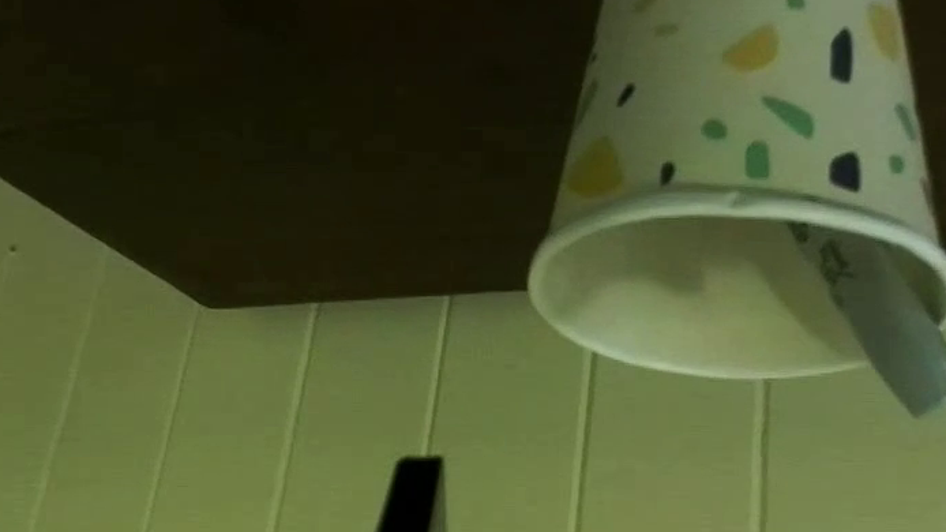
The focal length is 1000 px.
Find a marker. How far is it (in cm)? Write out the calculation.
Location: (897, 334)
Edges: (850, 326), (910, 290)
Size in the image = sqrt((910 - 850)^2 + (326 - 290)^2) = 70 px
Actual size: about 1.4 cm
Depth = focal length * actual size / size in the image = 1000 * 1.4 / 70 = 20.0 cm
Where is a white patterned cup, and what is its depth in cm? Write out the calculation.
Location: (744, 72)
Edges: (570, 141), (923, 141)
Size in the image = 923 - 570 = 353 px
Actual size: about 7.1 cm
Depth = focal length * actual size / size in the image = 1000 * 7.1 / 353 = 20.1 cm
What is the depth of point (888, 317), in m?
0.210
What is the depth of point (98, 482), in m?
0.581
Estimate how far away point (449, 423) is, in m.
0.508
